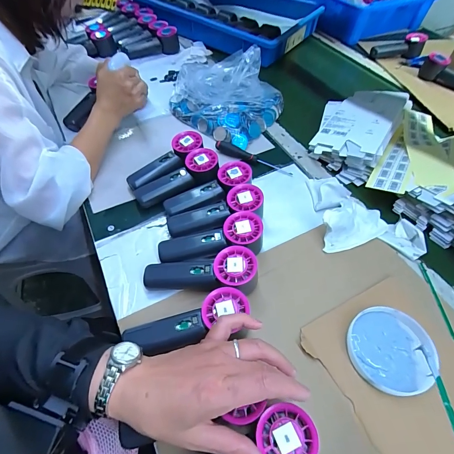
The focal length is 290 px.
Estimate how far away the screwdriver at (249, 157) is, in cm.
58.3
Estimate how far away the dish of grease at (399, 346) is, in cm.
36.2
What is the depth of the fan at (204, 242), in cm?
43.5
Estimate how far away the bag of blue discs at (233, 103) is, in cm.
67.1
